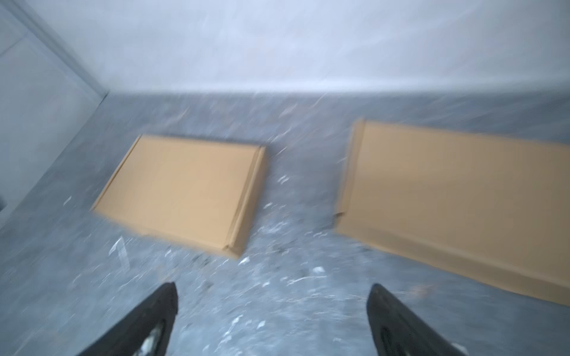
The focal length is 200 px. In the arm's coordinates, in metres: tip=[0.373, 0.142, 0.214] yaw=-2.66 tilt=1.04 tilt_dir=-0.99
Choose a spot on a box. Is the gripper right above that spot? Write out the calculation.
Box: pixel (460, 202)
Spot straight below the gripper: (297, 304)
Error right in the image ≈ 0.203 m
Error up in the image ≈ 0.093 m
Image right, in the arm's axes = (cos(yaw), sin(yaw)) = (cos(-2.66), sin(-2.66)) = (-0.886, -0.463)
Image up, in the arm's axes = (-sin(yaw), cos(yaw)) = (0.463, -0.886)
Move = error right · image right + error up · image up = 0.203 · (-0.886, -0.463) + 0.093 · (0.463, -0.886) = (-0.137, -0.176) m
Goal = tip + move = (0.373, 0.142) + (-0.137, -0.176) = (0.236, -0.034) m
Length of the move = √((-0.137)² + (-0.176)²) = 0.223 m
Lined up (within 0.02 m)? 0.223 ≥ 0.02, so no
